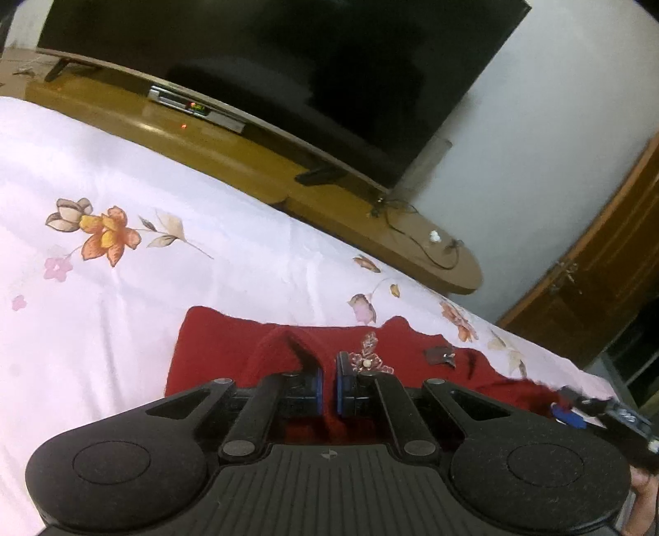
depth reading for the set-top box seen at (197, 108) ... 23.8 in
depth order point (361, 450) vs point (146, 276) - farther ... point (146, 276)
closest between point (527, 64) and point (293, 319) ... point (293, 319)
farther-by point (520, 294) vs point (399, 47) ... 29.9 in
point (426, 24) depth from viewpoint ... 18.8 in
